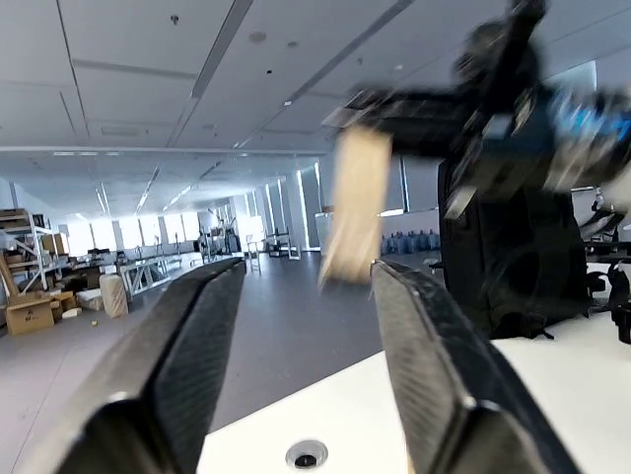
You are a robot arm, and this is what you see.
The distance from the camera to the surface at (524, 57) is 168mm.
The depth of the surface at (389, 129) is 169mm.
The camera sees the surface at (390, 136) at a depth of 169mm.
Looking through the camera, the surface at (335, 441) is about 431mm away.
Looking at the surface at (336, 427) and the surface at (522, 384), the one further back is the surface at (336, 427).
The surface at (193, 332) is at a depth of 63mm.
